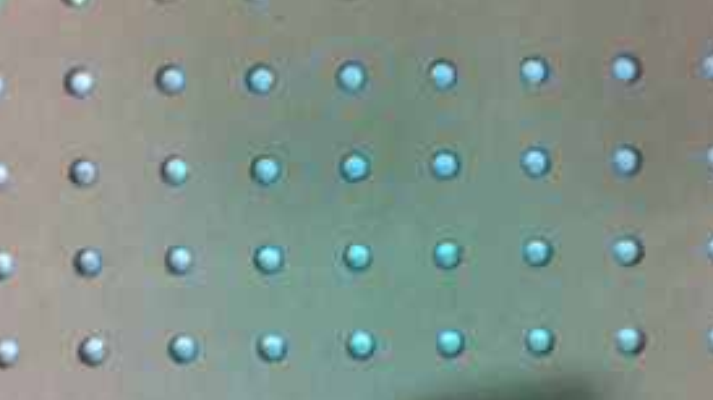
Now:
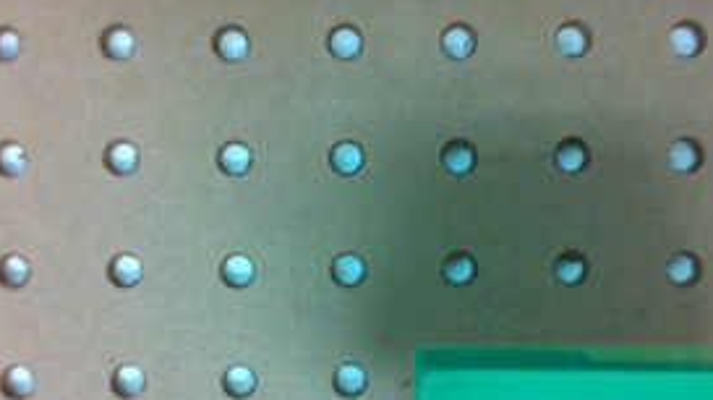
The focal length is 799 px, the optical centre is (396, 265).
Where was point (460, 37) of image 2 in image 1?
[449, 247]
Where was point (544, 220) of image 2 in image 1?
[519, 393]
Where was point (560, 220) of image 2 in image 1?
[532, 393]
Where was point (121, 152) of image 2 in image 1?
[181, 343]
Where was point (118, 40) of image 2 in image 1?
[177, 255]
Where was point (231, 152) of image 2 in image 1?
[268, 342]
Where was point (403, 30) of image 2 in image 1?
[403, 245]
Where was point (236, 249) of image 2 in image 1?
out of view
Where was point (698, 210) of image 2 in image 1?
[642, 383]
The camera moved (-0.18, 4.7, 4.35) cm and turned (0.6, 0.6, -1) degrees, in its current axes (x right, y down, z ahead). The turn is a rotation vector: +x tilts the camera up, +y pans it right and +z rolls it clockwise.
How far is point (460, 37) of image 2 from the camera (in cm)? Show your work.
Same point in image 1: (449, 247)
Lens distortion: small
Corrected for the turn = (449, 247) rotated by (-0.6, -0.6, 1) degrees = (441, 256)
Shift in y = 256 - 37 = 219 px
Pixels from centre = 256 - 265 = -9 px
Depth = (focal length * move down - pixels from centre * move ahead) / shift = (799 * 4.7 - (-9) * 4.35) / 219 = (3755.3 - (-39.15)) / 219 = 3794.45 / 219 = 17.3 cm
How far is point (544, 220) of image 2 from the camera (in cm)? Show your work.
Same point in image 1: (519, 393)
Lens distortion: small
Corrected for the turn = (519, 393) rotated by (-0.6, -0.6, 1) degrees = (508, 403)
Shift in y = 403 - 220 = 183 px
Pixels from centre = 403 - 265 = 138 px
Depth = (focal length * move down - pixels from centre * move ahead) / shift = (799 * 4.7 - 138 * 4.35) / 183 = (3755.3 - 600.3) / 183 = 3155 / 183 = 17.2 cm
